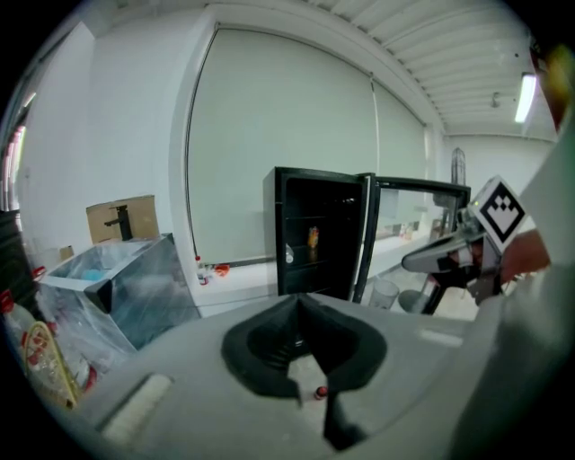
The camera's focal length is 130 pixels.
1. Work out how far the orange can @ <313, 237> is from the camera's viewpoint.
Roughly 29.6 inches
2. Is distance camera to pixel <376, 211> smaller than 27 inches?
Yes
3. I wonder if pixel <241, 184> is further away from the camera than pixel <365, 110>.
No
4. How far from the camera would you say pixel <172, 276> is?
Roughly 19.7 inches
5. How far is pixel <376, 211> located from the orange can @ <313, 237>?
Roughly 14.7 inches
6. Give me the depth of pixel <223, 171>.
Roughly 30.7 inches
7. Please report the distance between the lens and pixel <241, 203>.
Roughly 34.2 inches
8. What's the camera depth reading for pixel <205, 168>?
Roughly 29.0 inches
